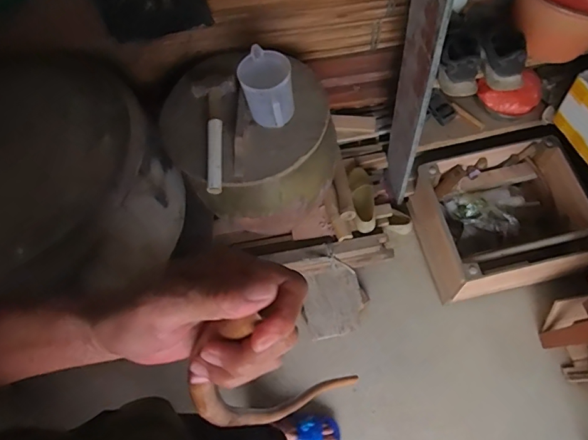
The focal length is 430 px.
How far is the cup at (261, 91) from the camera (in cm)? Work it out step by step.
Edges: (258, 44), (265, 128)
Physical size: about 20.6 cm
Size in the image = sqrt((265 - 258)^2 + (128 - 44)^2) = 84 px
Depth = focal length * physical size / size in the image = 430 * 20.6 / 84 = 105.5 cm
